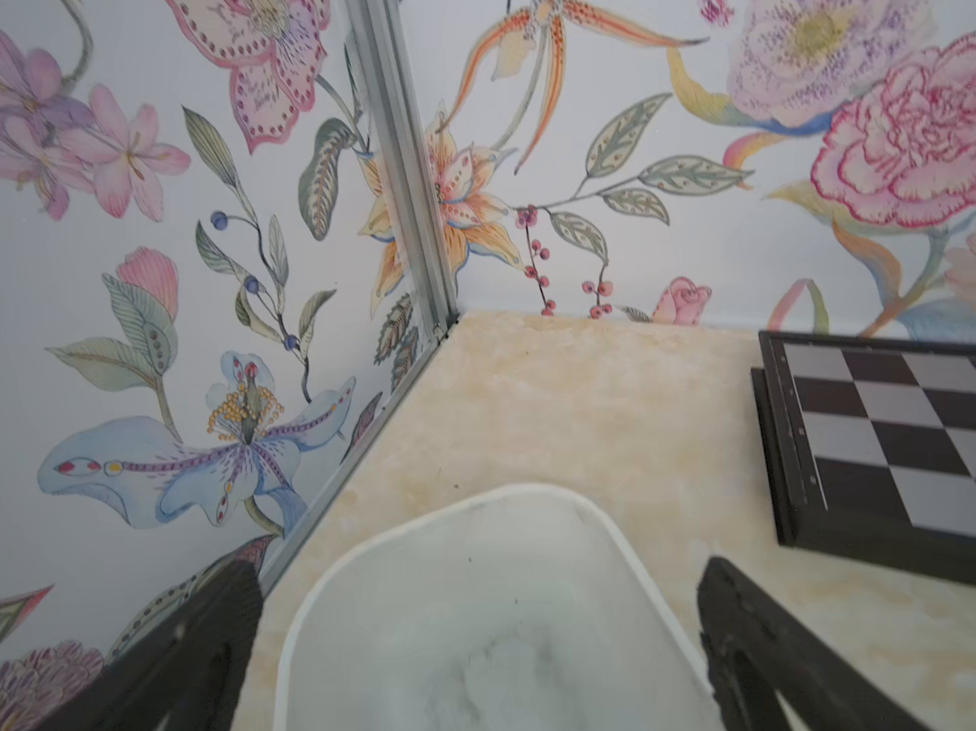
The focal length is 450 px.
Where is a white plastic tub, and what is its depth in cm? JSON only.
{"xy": [493, 626], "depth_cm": 25.1}
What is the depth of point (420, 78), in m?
0.437
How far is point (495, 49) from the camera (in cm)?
39.8
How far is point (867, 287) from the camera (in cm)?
39.0
